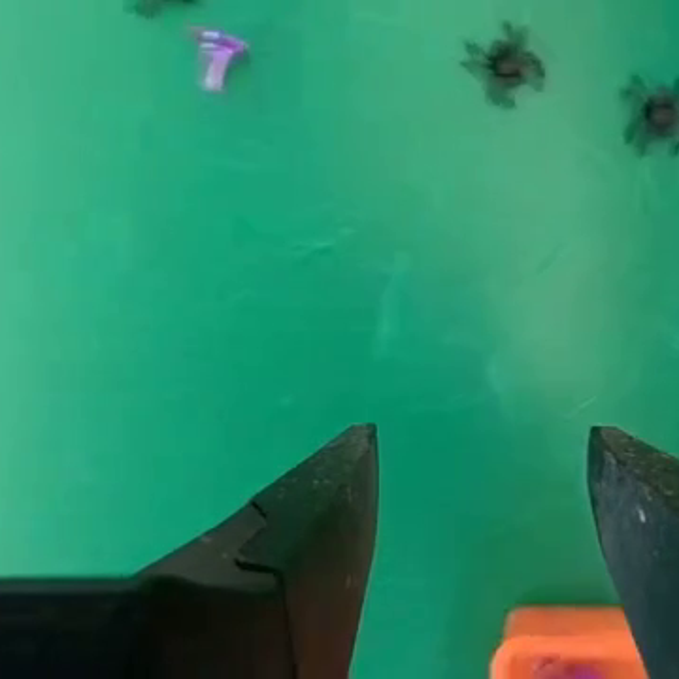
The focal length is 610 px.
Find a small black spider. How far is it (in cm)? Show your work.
Location: (506, 66)
Edge pixels: (481, 79), (531, 53)
Span in the image = √((531 - 481)² + (79 - 53)²) = 56 px
Actual span ≈ 2.3 cm
Distance = focal length × actual span / span in the image = 610 × 2.3 / 56 = 25.1 cm
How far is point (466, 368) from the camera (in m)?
0.25
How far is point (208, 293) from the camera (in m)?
0.25
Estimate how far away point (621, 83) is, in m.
0.25
